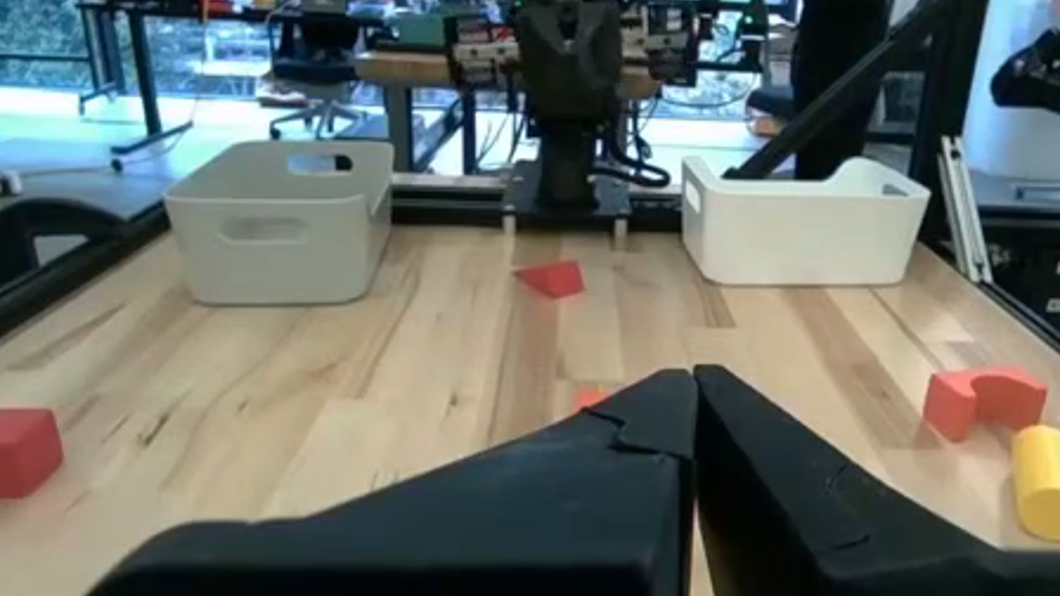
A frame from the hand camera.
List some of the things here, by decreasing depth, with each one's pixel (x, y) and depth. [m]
- white plastic bin: [860, 225]; 0.640 m
- red triangular block: [557, 280]; 0.636 m
- white plastic bin: [261, 223]; 0.529 m
- red arch block: [1011, 398]; 0.455 m

